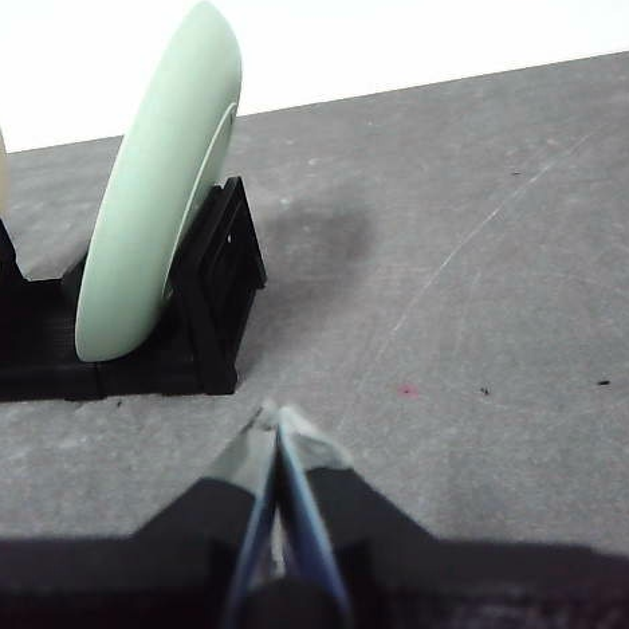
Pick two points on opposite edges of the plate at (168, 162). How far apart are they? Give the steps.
Real span: about 17.5 cm
Opposite edges: (85, 360), (227, 23)
Span in pixels = sqrt((227 - 85)^2 + (360 - 23)^2) = 366 px
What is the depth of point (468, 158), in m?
0.52
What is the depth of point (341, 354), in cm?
34.0
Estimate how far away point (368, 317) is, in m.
0.36
